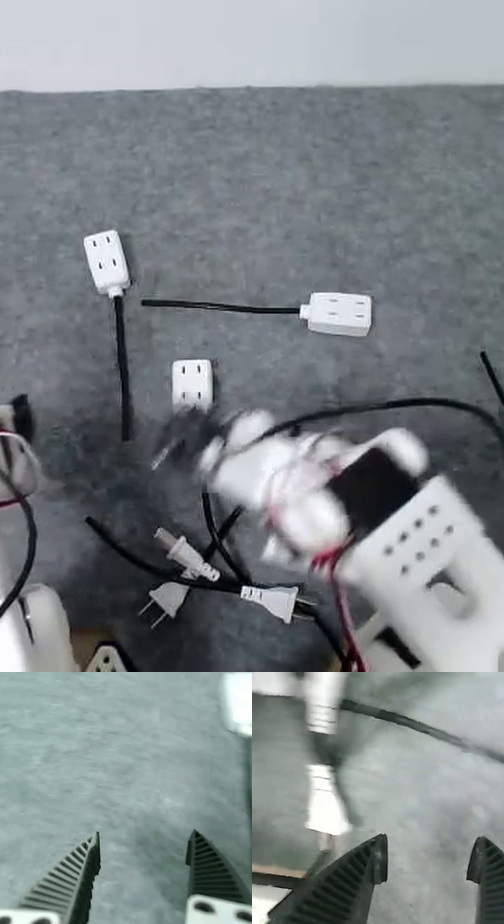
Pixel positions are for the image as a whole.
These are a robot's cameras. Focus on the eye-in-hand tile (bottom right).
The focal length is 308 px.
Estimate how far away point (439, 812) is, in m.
0.20
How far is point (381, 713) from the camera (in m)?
0.18
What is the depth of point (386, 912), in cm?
22.4
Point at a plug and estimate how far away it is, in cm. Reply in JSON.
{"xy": [326, 807], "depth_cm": 19.6}
